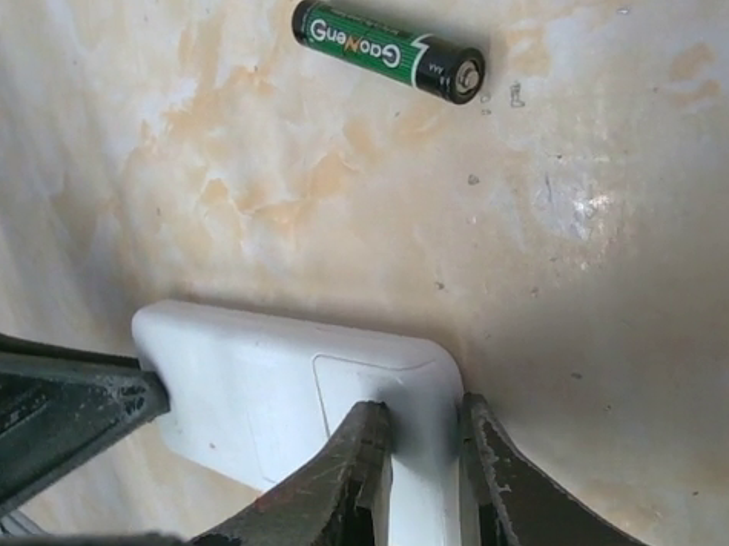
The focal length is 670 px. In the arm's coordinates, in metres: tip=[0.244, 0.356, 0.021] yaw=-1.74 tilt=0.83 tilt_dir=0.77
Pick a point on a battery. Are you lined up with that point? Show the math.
Battery: pixel (422, 60)
Where the gripper would land if it went straight down: (421, 408)
Gap right in the picture ≈ 0.002 m
Gap up in the picture ≈ 0.072 m
Picture right, in the arm's axes = (cos(yaw), sin(yaw)) = (cos(-1.74), sin(-1.74)) = (-0.168, -0.986)
Picture up, in the arm's axes = (-sin(yaw), cos(yaw)) = (0.986, -0.168)
Move = gap right * picture right + gap up * picture up = 0.002 * (-0.168, -0.986) + 0.072 * (0.986, -0.168) = (0.071, -0.014) m
New position = tip + move = (0.244, 0.356) + (0.071, -0.014) = (0.315, 0.342) m
Length of the move = sqrt(0.071^2 + (-0.014)^2) = 0.072 m
Lined up (within 0.02 m)? 0.072 >= 0.02, so no
